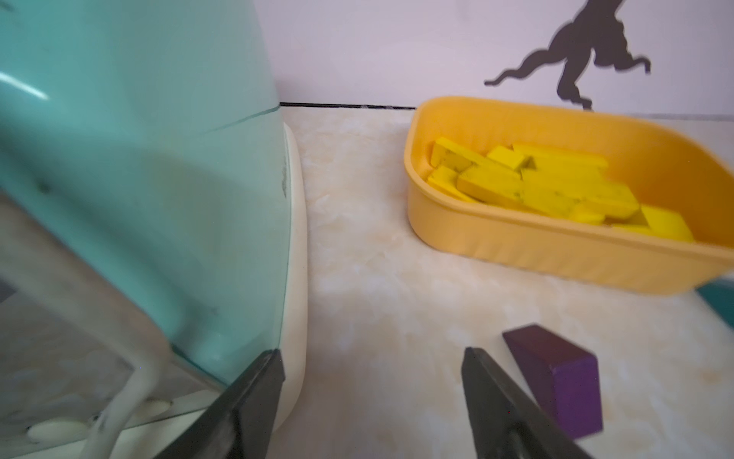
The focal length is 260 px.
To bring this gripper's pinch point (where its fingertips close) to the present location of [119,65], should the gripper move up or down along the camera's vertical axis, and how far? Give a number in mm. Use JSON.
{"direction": "up", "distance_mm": 79}

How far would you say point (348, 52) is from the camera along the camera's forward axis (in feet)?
1.260

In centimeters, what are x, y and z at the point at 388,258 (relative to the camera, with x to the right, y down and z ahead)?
(1.5, 3.0, 21.3)

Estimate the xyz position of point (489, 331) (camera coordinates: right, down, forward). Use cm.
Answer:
(8.2, 7.2, 17.6)

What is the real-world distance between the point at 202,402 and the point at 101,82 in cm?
10.8

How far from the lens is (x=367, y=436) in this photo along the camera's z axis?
5.39 inches

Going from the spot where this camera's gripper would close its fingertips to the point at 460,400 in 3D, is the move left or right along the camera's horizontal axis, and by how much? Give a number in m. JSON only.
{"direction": "right", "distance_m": 0.052}

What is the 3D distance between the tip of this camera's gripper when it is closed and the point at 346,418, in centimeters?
7.1

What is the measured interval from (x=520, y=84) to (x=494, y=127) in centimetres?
20.6

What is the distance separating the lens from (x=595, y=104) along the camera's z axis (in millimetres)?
434

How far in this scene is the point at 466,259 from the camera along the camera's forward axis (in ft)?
0.705

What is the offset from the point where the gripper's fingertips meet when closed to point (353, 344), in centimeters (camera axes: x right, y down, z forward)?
(-1.1, 2.6, 7.2)

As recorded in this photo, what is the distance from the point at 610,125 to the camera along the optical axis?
0.253m

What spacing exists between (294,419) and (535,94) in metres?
0.518

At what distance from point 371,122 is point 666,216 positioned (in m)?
0.311

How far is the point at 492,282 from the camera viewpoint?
0.202 m

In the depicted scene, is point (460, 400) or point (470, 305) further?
point (470, 305)

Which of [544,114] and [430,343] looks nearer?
[430,343]

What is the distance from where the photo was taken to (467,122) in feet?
0.924

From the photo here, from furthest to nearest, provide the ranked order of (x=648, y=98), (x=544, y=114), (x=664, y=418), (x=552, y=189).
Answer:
(x=648, y=98)
(x=544, y=114)
(x=552, y=189)
(x=664, y=418)

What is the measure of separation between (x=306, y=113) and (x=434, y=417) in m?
0.359

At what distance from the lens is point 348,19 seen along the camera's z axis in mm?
359

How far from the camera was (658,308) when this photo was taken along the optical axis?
192 millimetres

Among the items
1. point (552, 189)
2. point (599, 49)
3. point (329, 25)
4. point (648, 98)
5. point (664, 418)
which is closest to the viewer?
point (664, 418)

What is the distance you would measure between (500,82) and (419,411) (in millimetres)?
446

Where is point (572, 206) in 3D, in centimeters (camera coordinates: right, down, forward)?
(17.8, -1.1, 22.6)

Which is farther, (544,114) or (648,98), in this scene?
(648,98)
